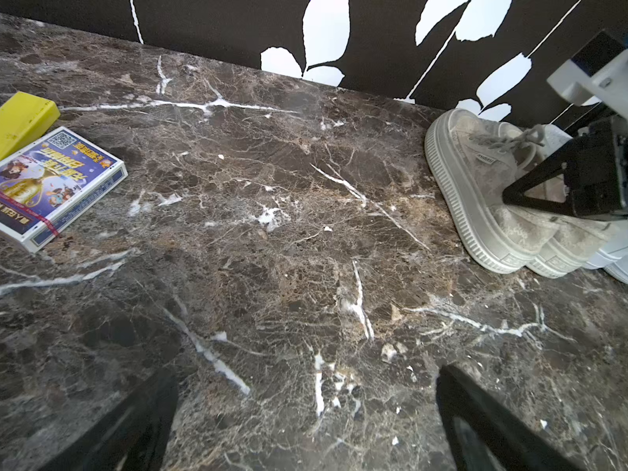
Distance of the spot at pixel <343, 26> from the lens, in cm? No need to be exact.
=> 37 cm
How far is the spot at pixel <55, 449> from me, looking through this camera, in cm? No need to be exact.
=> 14 cm
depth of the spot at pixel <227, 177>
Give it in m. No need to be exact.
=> 0.27 m
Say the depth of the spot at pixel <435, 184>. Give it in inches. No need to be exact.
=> 15 in
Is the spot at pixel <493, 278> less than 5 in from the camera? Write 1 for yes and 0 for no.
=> 0
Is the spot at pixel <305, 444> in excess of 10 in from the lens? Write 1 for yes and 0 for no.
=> 0
